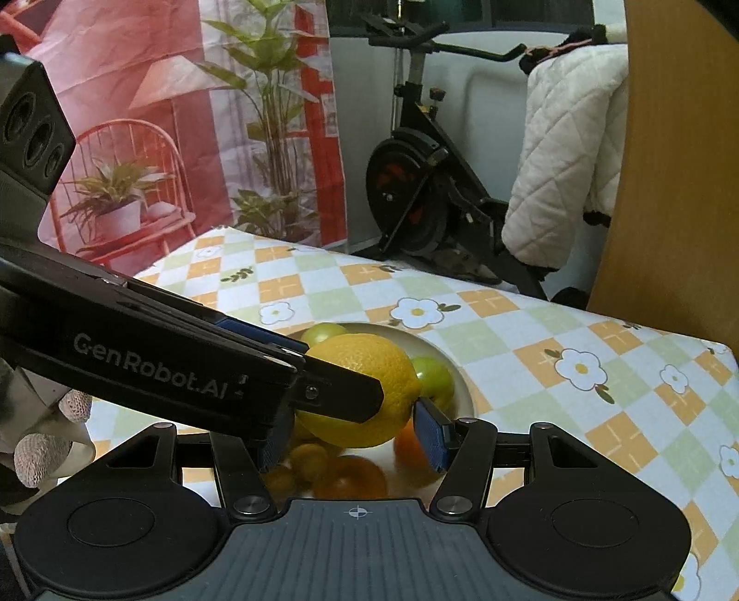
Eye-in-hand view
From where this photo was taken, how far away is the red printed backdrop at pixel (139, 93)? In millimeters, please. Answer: 619 millimeters, roughly.
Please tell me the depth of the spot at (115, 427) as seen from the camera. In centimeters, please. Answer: Close to 26.3 centimeters.
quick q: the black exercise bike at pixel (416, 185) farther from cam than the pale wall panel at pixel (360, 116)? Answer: Nope
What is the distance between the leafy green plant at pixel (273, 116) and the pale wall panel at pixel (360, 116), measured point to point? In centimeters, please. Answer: ~60.9 centimeters
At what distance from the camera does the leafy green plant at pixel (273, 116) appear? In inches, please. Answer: 34.3 inches, roughly.
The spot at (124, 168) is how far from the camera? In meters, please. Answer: I'd estimate 0.711 meters.
